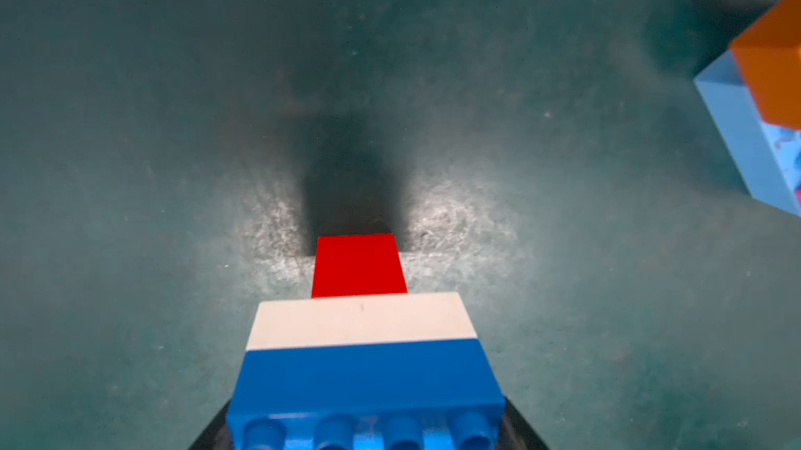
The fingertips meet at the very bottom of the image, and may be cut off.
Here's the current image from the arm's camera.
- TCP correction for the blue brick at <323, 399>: 9 mm to the left and 22 mm up.
